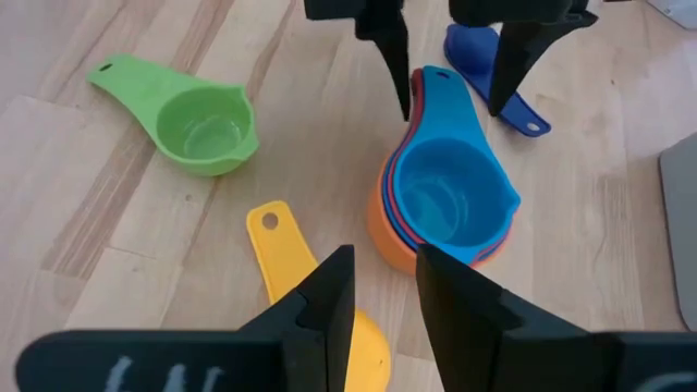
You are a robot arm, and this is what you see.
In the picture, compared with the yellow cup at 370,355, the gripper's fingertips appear higher.
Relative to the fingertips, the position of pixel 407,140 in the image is higher.
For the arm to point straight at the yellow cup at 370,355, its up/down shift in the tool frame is 8.9 centimeters down.
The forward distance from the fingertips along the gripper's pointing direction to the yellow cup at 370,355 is 5.0 centimeters.
